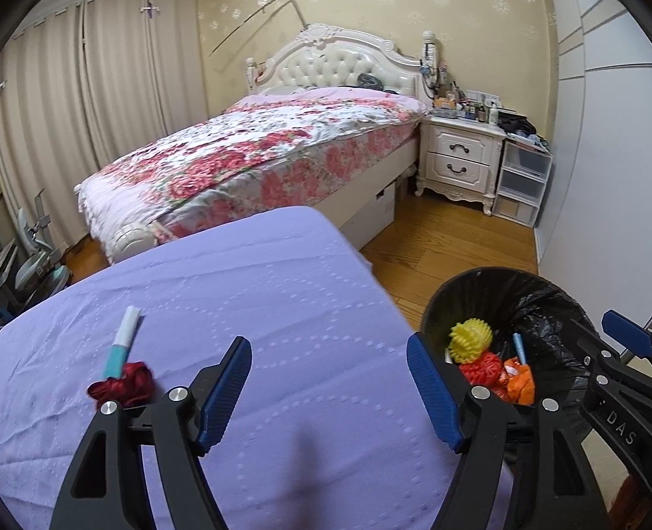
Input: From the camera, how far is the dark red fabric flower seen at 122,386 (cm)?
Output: About 13.0 cm.
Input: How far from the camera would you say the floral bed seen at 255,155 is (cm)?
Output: About 62.1 cm.
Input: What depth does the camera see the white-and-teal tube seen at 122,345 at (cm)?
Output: About 17.5 cm.
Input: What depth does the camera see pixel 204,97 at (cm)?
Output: About 237.5 cm.
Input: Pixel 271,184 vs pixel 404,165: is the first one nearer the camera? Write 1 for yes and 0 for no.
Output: 1
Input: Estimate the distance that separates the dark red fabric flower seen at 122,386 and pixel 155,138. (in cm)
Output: About 291.4 cm.
